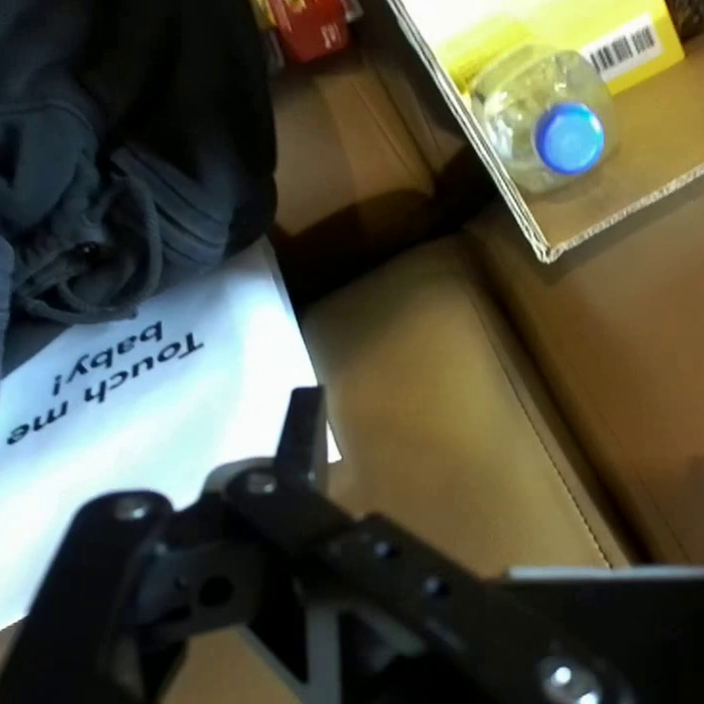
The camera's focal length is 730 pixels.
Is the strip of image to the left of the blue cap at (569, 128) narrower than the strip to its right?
no
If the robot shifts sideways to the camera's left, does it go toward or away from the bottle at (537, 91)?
away from
